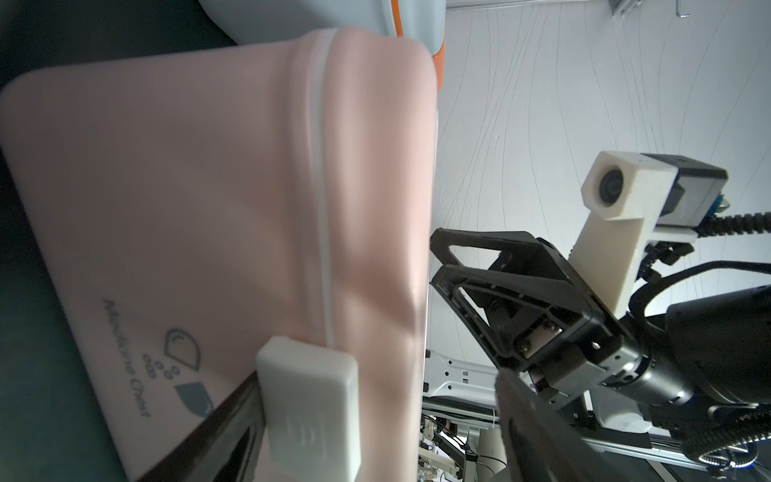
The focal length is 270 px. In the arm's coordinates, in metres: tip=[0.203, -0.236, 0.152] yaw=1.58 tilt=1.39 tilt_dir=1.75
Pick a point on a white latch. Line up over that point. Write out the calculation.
White latch: pixel (308, 401)
Where the gripper would land: (185, 357)
Error right in the image ≈ -0.016 m (measured parallel to the ground, though from here the point appears right of the landing spot)
Error up in the image ≈ 0.007 m (measured parallel to the ground, though from here the point appears below the landing spot)
Image right, in the arm's axes = (cos(yaw), sin(yaw)) = (cos(1.58), sin(1.58)) = (-0.009, 1.000)
Image up, in the arm's axes = (-sin(yaw), cos(yaw)) = (-1.000, -0.009)
Move = error right * image right + error up * image up = -0.016 * (-0.009, 1.000) + 0.007 * (-1.000, -0.009) = (-0.007, -0.016) m
Goal = tip + move = (0.203, -0.236) + (-0.007, -0.016) = (0.196, -0.252) m
Length of the move = sqrt((-0.007)^2 + (-0.016)^2) = 0.017 m
Lined up before the move (within 0.02 m)? 0.017 < 0.02, so yes
